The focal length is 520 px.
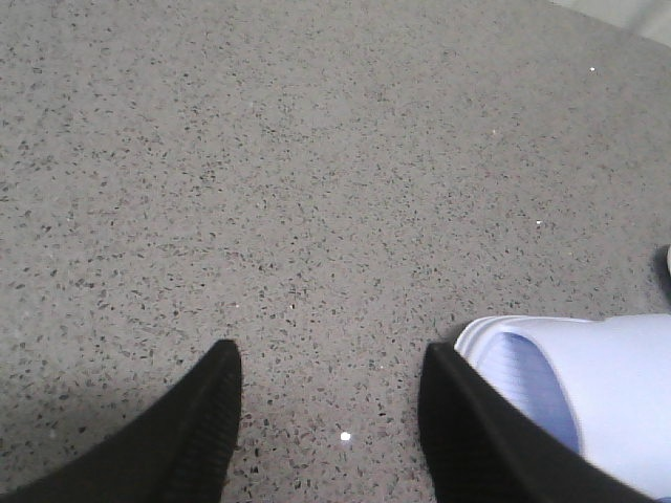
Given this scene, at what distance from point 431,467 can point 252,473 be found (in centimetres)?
11.8

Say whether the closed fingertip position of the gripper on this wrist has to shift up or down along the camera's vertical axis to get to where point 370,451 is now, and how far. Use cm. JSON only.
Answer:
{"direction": "down", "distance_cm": 6.2}

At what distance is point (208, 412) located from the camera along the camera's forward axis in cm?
8.4

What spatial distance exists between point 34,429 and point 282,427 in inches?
3.58

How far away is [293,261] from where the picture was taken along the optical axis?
261mm

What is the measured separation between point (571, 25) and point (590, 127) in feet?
0.54

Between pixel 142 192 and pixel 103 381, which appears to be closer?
pixel 103 381

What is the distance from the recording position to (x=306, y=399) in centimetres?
22.5

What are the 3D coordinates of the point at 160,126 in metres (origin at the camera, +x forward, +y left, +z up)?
(0.278, 0.094, 0.056)

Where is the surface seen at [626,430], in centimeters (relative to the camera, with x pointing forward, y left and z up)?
(21.7, -12.1, -8.3)

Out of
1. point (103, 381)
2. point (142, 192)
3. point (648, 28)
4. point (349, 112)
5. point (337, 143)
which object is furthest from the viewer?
point (648, 28)

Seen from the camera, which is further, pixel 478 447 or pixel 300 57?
pixel 300 57

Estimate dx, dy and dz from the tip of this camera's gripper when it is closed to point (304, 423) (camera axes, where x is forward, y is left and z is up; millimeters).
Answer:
(103, 13, -49)

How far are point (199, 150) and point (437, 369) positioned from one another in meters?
0.21

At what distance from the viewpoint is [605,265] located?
0.35 meters

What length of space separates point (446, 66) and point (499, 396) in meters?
0.37

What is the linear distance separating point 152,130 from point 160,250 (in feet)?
0.24

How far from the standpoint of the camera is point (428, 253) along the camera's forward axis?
0.30 metres

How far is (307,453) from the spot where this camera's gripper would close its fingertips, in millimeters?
114

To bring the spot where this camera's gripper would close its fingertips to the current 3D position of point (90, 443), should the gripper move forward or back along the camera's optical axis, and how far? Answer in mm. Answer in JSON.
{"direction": "forward", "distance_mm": 72}

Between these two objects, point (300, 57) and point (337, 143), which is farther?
point (300, 57)

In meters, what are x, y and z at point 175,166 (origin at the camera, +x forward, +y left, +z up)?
(0.267, 0.083, 0.033)

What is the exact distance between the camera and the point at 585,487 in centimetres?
6.6

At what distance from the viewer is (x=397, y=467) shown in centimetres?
22.4

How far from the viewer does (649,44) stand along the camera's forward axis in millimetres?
593

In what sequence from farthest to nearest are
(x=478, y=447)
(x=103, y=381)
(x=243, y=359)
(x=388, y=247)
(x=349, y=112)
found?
(x=349, y=112)
(x=388, y=247)
(x=243, y=359)
(x=103, y=381)
(x=478, y=447)

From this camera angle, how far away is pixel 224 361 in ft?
0.32
